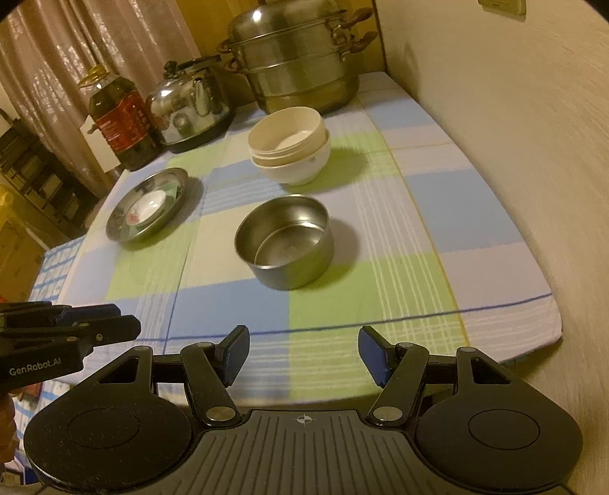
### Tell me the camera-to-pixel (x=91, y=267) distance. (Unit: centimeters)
49.9 cm

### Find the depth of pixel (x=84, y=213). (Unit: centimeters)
194.8 cm

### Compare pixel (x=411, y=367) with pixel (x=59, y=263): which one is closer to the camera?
pixel (x=411, y=367)

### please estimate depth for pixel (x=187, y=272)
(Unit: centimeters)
40.2 cm

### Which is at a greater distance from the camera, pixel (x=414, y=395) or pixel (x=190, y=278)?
pixel (x=190, y=278)

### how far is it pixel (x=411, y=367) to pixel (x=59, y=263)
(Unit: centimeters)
174.9 cm

